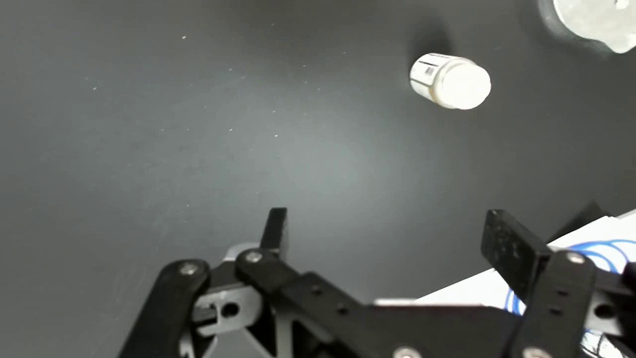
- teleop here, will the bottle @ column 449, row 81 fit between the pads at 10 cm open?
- yes
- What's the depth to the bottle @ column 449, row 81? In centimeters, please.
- 35.3 cm
